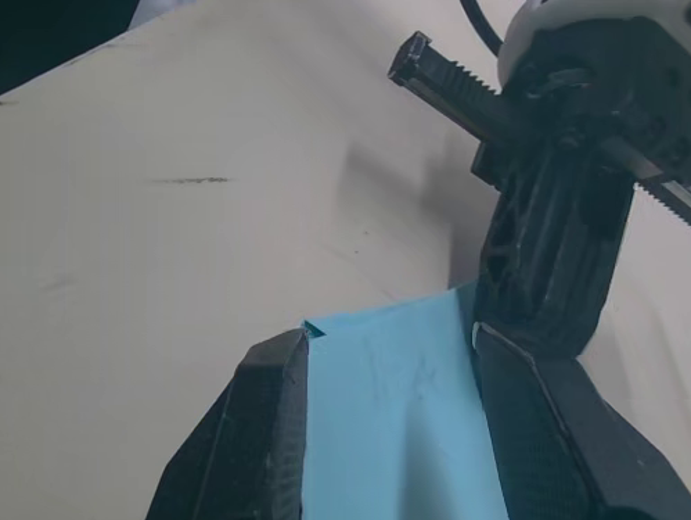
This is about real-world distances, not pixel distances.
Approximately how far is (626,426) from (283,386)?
44 mm

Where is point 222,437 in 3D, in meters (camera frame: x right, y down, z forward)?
(-0.015, 0.022, 0.066)

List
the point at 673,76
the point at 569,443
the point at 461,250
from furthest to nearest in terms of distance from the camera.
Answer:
1. the point at 461,250
2. the point at 673,76
3. the point at 569,443

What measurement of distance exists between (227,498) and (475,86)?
128mm

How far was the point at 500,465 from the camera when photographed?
0.285 feet

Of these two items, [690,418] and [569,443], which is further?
[690,418]

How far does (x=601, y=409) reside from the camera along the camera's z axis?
0.07 m

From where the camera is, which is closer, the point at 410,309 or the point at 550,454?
the point at 550,454

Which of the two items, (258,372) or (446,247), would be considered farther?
(446,247)

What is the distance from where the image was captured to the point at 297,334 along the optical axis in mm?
92

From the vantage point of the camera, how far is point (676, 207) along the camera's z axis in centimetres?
15.4

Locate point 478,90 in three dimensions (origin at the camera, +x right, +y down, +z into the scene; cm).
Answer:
(3.7, -4.6, 15.1)

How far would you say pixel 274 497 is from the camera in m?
0.06

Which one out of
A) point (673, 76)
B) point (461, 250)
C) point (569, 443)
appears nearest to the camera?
point (569, 443)

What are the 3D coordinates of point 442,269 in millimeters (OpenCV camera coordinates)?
(31, 3, 171)

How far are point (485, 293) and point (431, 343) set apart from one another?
0.063 feet

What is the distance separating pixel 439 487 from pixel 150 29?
14.6 centimetres

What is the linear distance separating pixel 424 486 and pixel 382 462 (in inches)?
0.44

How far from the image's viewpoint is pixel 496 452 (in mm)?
89

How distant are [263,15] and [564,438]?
177 mm

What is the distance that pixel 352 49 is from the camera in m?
0.21

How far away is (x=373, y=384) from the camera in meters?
0.13

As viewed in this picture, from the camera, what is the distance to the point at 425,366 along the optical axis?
137 mm
